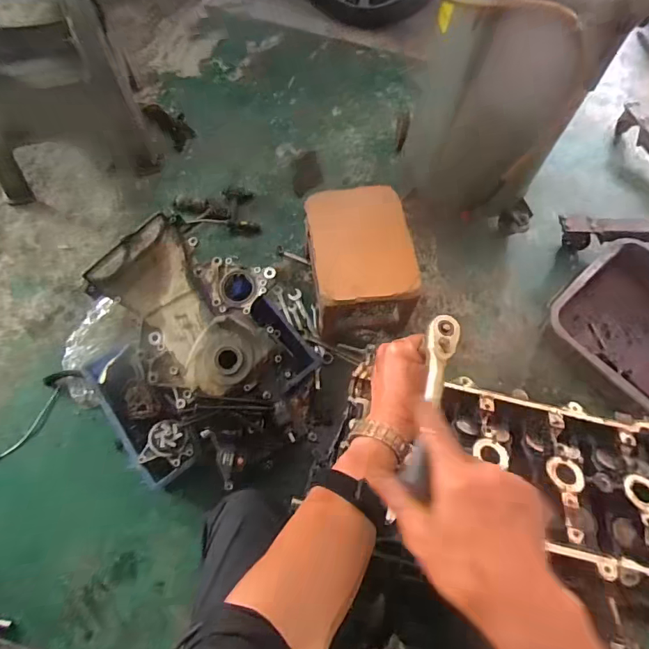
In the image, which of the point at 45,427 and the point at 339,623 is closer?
the point at 339,623

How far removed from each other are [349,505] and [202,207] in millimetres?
1072

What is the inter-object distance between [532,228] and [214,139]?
102.7cm

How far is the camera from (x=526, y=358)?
116.3cm

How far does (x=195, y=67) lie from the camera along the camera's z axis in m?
1.65

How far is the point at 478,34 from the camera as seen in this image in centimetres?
108.2

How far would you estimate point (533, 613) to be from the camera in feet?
0.88

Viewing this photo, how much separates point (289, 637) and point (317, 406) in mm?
779

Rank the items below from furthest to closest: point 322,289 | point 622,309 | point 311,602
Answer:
point 622,309, point 322,289, point 311,602

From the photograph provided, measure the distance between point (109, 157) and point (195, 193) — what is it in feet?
0.90

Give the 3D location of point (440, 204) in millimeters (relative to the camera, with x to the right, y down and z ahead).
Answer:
(337, -351, 1300)

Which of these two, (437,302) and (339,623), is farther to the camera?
(437,302)

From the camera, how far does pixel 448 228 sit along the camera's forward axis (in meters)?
1.31

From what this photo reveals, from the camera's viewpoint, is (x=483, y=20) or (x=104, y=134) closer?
(x=483, y=20)

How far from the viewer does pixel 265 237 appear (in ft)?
4.29

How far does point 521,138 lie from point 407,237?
45.6cm

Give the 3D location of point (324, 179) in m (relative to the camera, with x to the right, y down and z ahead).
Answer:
(0.001, -0.454, 1.378)

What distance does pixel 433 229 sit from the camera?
4.351ft

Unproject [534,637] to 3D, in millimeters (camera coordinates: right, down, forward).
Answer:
(118, 176, 264)

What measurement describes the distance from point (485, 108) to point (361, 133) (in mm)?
605

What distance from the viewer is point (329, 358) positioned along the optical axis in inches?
44.22

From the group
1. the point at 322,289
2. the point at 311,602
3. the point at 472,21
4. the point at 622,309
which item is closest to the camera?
the point at 311,602

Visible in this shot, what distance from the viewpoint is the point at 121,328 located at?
3.229 feet
